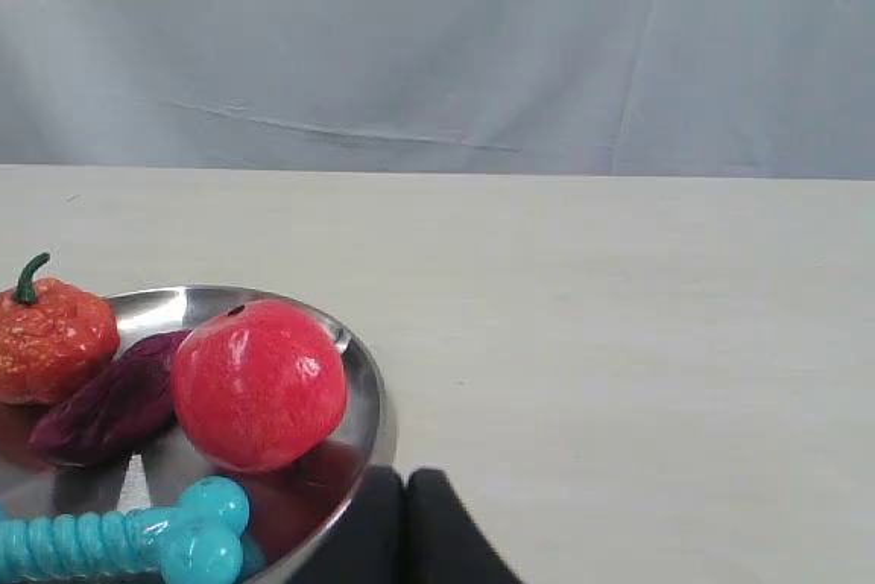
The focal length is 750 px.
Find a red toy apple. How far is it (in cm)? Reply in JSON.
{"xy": [260, 385], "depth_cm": 32.0}
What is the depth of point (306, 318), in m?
0.35
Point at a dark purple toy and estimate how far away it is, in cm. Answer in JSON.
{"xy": [108, 402], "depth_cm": 38.0}
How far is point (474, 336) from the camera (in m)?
0.46
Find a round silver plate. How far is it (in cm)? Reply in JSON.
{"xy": [366, 412], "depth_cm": 40.1}
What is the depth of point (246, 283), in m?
0.53
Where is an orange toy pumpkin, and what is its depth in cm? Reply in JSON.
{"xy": [37, 339], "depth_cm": 40.0}
